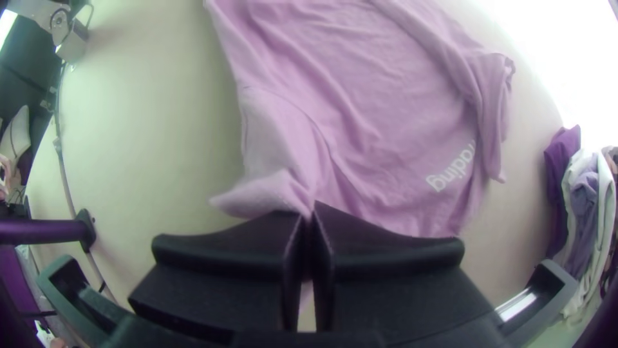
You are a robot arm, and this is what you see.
What's the depth to the spot at (455, 110), in mm? Digits only. 194
distance from the spot at (358, 178) to the spot at (435, 26), in mm? Digits only. 221
Give me the range from the camera to the spot at (285, 62). In mm, please. Digits only. 193
how much further back is the spot at (435, 26) compared to the spot at (358, 178)
In mm, please. Digits only. 38
Can you measure the spot at (285, 62) to the spot at (176, 84), in mm? Digits only. 119
How far is the spot at (431, 161) from me, looking through this camera, in mm? Digits only. 186
